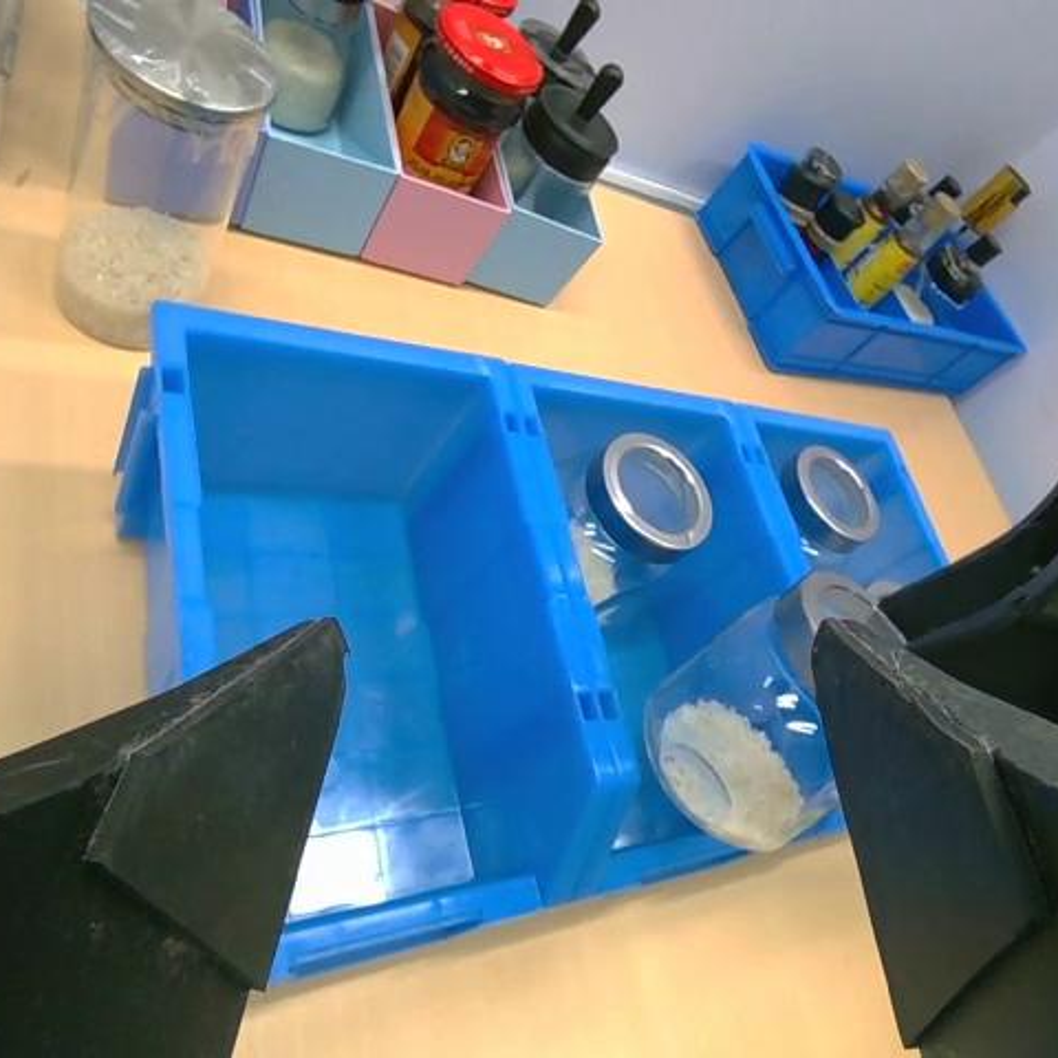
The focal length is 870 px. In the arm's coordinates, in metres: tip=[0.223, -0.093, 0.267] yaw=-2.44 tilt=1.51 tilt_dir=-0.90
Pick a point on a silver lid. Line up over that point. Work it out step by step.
Silver lid: pixel (181, 56)
Where the gripper would land: (232, 914)
Error right in the image ≈ -0.119 m
Error up in the image ≈ 0.265 m
Image right, in the arm's axes = (cos(yaw), sin(yaw)) = (cos(-2.44), sin(-2.44)) = (-0.764, -0.645)
Image up, in the arm's axes = (-sin(yaw), cos(yaw)) = (0.645, -0.764)
Move = error right × image right + error up × image up = -0.119 × (-0.764, -0.645) + 0.265 × (0.645, -0.764) = (0.262, -0.126) m
Target = tip + move = (0.223, -0.093) + (0.262, -0.126) = (0.485, -0.219) m
Distance to move = √(0.262² + (-0.126)²) = 0.291 m
Lined up before the move (within 0.02 m)? 0.291 ≥ 0.02, so no
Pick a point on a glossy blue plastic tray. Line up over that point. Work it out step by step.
Glossy blue plastic tray: pixel (369, 483)
Where the gripper would land: (232, 914)
Error right in the image ≈ 0.014 m
Error up in the image ≈ 0.206 m
Image right, in the arm's axes = (cos(yaw), sin(yaw)) = (cos(-2.44), sin(-2.44)) = (-0.764, -0.645)
Image up, in the arm's axes = (-sin(yaw), cos(yaw)) = (0.645, -0.764)
Move = error right × image right + error up × image up = 0.014 × (-0.764, -0.645) + 0.206 × (0.645, -0.764) = (0.122, -0.166) m
Target = tip + move = (0.223, -0.093) + (0.122, -0.166) = (0.345, -0.259) m
Distance to move = √(0.122² + (-0.166)²) = 0.206 m
Lined up before the move (within 0.02 m)? 0.206 ≥ 0.02, so no
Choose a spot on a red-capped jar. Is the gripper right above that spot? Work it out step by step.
Red-capped jar: pixel (481, 71)
Where the gripper would land: (232, 914)
Error right in the image ≈ 0.001 m
Error up in the image ≈ 0.412 m
Image right, in the arm's axes = (cos(yaw), sin(yaw)) = (cos(-2.44), sin(-2.44)) = (-0.764, -0.645)
Image up, in the arm's axes = (-sin(yaw), cos(yaw)) = (0.645, -0.764)
Move = error right × image right + error up × image up = 0.001 × (-0.764, -0.645) + 0.412 × (0.645, -0.764) = (0.265, -0.315) m
Target = tip + move = (0.223, -0.093) + (0.265, -0.315) = (0.488, -0.408) m
Distance to move = √(0.265² + (-0.315)²) = 0.412 m
Lined up (within 0.02 m)? 0.412 ≥ 0.02, so no
